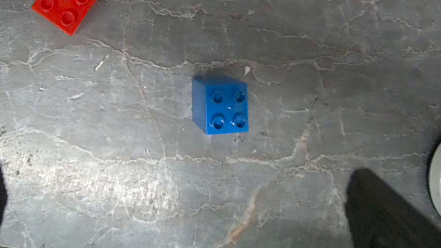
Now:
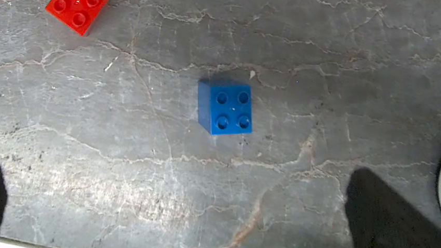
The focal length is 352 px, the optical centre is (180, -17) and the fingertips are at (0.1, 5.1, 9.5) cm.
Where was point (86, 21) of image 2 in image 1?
[75, 20]
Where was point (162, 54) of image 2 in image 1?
[154, 51]
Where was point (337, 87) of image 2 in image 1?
[331, 81]
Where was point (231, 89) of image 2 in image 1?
[227, 88]
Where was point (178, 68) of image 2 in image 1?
[172, 65]
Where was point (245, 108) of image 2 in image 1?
[241, 107]
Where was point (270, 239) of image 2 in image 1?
[264, 235]
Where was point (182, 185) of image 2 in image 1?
[177, 184]
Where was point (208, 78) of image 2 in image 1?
[202, 76]
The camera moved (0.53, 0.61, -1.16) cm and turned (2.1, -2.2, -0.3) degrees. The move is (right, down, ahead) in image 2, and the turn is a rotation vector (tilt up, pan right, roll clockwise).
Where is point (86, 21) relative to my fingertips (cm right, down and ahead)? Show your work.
In image 1: (75, 20)
Lens distortion: small
Without the rotation = (75, 20) rotated by (-2.1, 2.2, 0.3) degrees = (89, 32)
Disparity in y = 32 - 21 = 11 px
Pixels from centre = 32 - (-17) = 49 px
Depth = (focal length * move down - pixels from centre * move ahead) / disparity = (352 * 0.61 - 49 * (-1.16)) / 11 = (214.72 - (-56.84)) / 11 = 271.56 / 11 = 24.7 cm
Right of the camera: about -6.6 cm
Down from the camera: about 2.5 cm
Offset = (right, down, depth) - fingertips = (-6.6, 2.5, 24.7) - (0.1, 5.1, 9.5) = (-6.7, -2.6, 15.2) cm
Would closing now pinch that exact spot? no
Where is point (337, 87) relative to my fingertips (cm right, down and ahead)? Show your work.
In image 1: (331, 81)
Lens distortion: small
Without the rotation = (331, 81) rotated by (-2.1, 2.2, 0.3) degrees = (349, 98)
Disparity in x = 349 - 337 = 12 px
Pixels from centre = 349 - 180 = 169 px
Depth = (focal length * move right - pixels from centre * move ahead) / disparity = (352 * 0.53 - 169 * (-1.16)) / 12 = (186.56 - (-196.04)) / 12 = 382.6 / 12 = 31.9 cm
Right of the camera: about 14.3 cm
Down from the camera: about 8.8 cm
Offset = (right, down, depth) - fingertips = (14.3, 8.8, 31.9) - (0.1, 5.1, 9.5) = (14.2, 3.7, 22.4) cm
Would closing now pinch that exact spot? no
